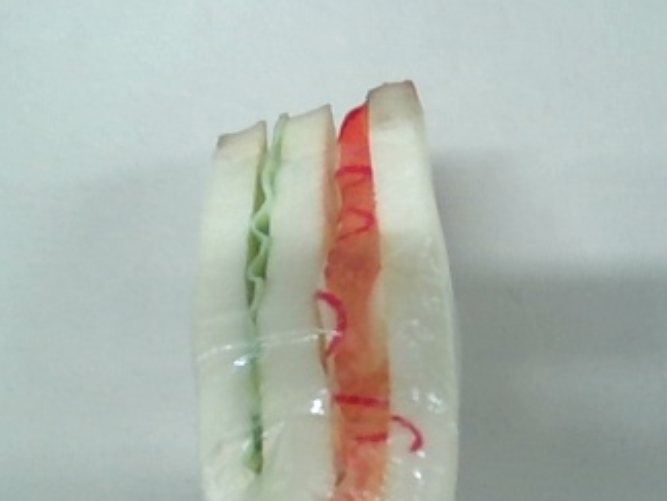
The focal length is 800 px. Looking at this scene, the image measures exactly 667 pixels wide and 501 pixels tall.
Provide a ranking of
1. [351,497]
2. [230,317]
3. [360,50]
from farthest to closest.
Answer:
[360,50], [230,317], [351,497]

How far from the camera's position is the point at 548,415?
26.8 cm

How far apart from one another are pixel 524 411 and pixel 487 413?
0.042ft

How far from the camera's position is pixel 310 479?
127 millimetres

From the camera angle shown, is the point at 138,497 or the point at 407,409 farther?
the point at 138,497

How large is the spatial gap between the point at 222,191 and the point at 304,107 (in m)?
0.10

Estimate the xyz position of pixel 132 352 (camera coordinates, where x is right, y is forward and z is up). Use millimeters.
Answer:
(-69, 277, -35)

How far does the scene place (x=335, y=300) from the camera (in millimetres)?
145

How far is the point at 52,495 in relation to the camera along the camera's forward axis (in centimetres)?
28.7

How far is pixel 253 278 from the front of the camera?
15.2 centimetres

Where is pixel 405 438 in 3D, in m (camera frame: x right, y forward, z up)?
(0.012, 0.129, -0.031)

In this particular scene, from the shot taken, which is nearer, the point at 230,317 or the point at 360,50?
the point at 230,317

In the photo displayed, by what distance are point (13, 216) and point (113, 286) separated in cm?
3.9

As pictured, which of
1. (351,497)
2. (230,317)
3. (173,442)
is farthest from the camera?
(173,442)

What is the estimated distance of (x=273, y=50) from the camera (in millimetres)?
259

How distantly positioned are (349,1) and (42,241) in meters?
0.13

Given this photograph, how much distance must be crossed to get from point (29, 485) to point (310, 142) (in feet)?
0.62

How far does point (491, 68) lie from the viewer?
10.02 inches

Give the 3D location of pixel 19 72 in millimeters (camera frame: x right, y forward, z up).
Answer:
(-99, 266, 56)

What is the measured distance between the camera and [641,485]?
269mm

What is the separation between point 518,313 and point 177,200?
11.9 centimetres

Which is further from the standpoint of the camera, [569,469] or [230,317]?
[569,469]

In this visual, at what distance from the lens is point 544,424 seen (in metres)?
0.27
